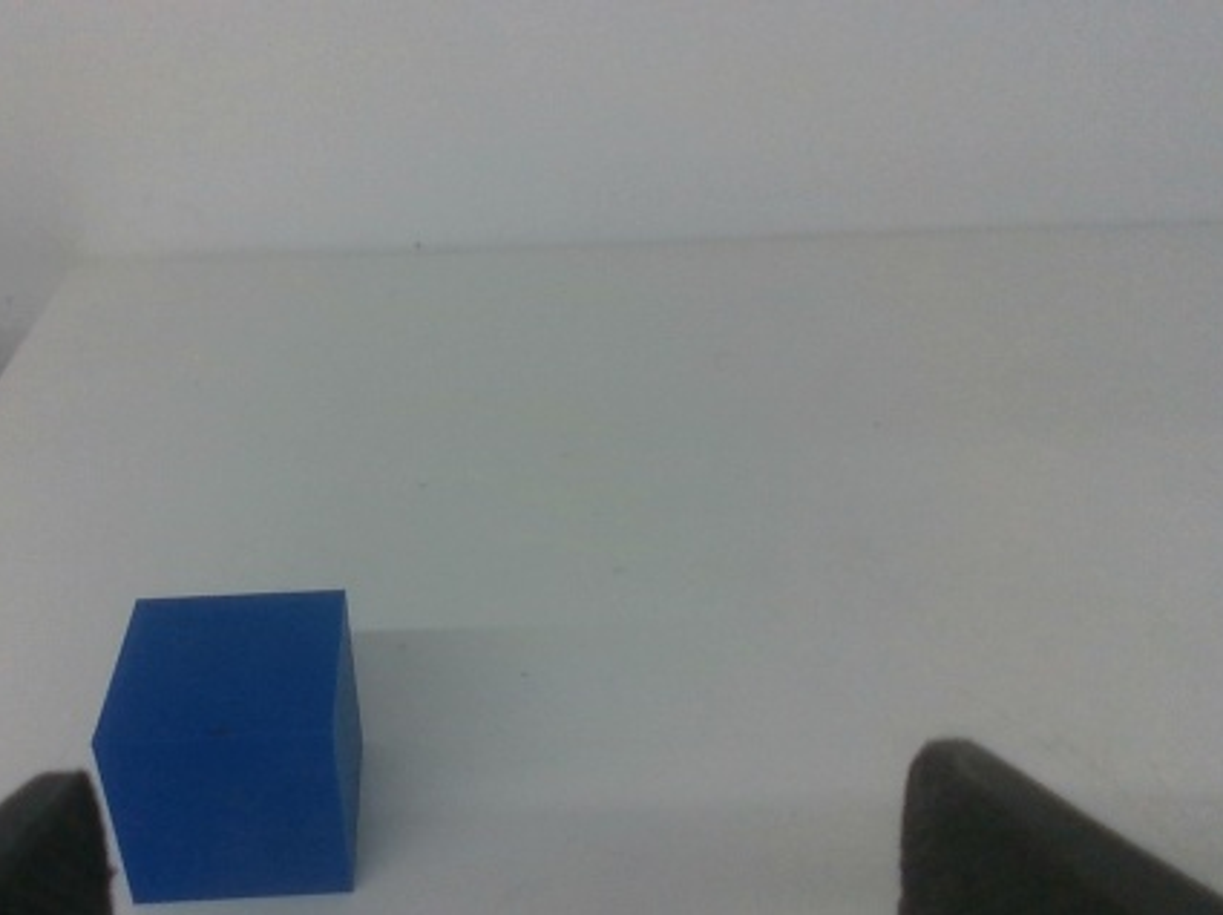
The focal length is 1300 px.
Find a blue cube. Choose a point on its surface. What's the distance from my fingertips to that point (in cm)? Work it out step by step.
Where the fingertips would meet: at (516, 855), depth ≈ 11.9 cm
Blue cube: at (228, 723), depth ≈ 27.0 cm
Forward = object depth - fingertip depth = 27.0 - 11.9 = 15.1 cm
Right of the fingertips ≈ -5.5 cm
Down from the fingertips ≈ 1.2 cm
Distance = √(forward² + right² + down²) = √(15.1² + (-5.5)² + 1.2²) = 16.1 cm
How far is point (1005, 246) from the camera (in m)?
0.593
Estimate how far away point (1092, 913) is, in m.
0.086
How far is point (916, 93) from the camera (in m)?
0.580
